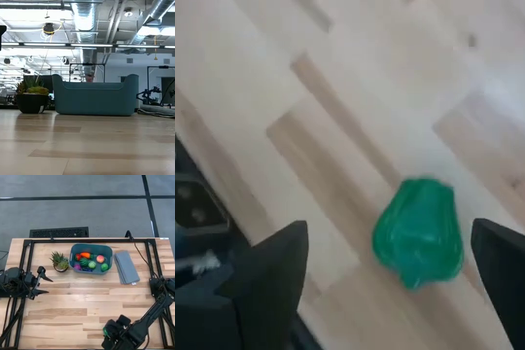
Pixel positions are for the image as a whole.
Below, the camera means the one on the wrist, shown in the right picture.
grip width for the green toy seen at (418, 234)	4.4 centimetres.
